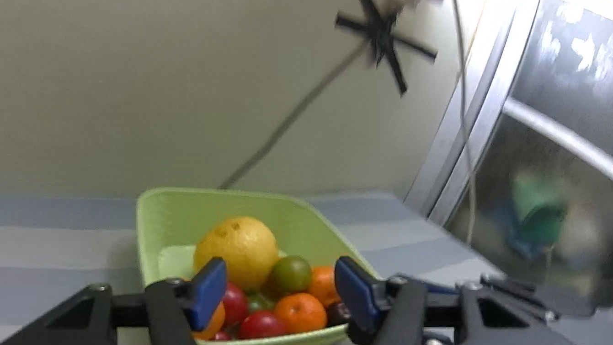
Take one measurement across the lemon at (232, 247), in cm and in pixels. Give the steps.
Real size ≈ 5.5 cm
Edge pixels: (205, 235), (273, 265)
Size in the image = √((273 - 205)² + (265 - 235)²) = 74 px
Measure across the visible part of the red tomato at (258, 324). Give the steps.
Real size ≈ 2.6 cm
Edge pixels: (240, 326), (282, 322)
Size in the image = √((282 - 240)² + (326 - 322)²) = 42 px
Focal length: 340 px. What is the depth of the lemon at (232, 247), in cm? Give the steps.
Distance from the camera = focal length × real size / size in the image = 340 × 5.5 / 74 = 25.3 cm
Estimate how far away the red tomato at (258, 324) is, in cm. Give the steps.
Distance from the camera = focal length × real size / size in the image = 340 × 2.6 / 42 = 21.0 cm
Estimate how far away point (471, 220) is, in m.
0.495
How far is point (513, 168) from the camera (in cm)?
54.9
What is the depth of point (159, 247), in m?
0.283
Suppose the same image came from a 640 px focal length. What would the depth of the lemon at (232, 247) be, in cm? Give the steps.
Distance from the camera = focal length × real size / size in the image = 640 × 5.5 / 74 = 47.6 cm
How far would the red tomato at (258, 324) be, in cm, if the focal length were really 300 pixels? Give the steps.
Distance from the camera = focal length × real size / size in the image = 300 × 2.6 / 42 = 18.6 cm
